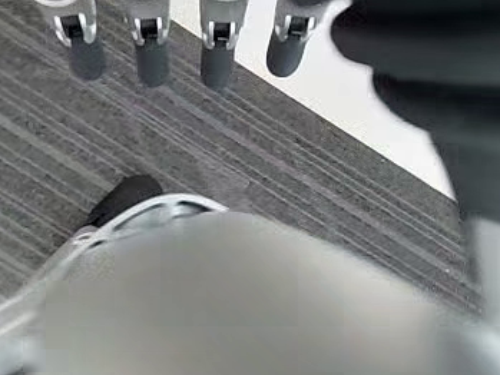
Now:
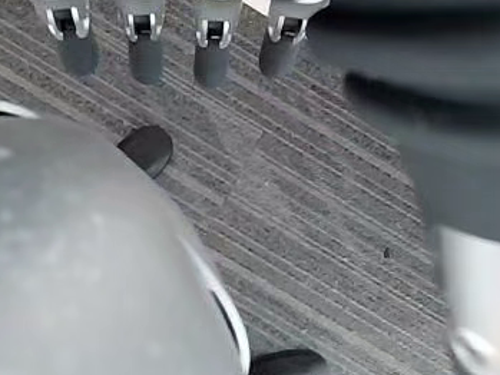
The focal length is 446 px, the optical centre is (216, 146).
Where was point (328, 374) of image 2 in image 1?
out of view
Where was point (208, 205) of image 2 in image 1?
hidden
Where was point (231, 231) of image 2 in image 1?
hidden
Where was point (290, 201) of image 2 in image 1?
hidden
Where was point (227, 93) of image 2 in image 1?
[216, 145]
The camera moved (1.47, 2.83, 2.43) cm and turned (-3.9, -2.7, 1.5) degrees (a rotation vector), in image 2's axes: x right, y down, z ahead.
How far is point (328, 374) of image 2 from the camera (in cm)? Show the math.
Same point in image 1: out of view, so can't triangulate
Estimated depth: about 62.5 cm
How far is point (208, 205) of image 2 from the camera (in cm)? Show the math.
Same point in image 1: hidden, so can't triangulate
Estimated depth: about 61.5 cm
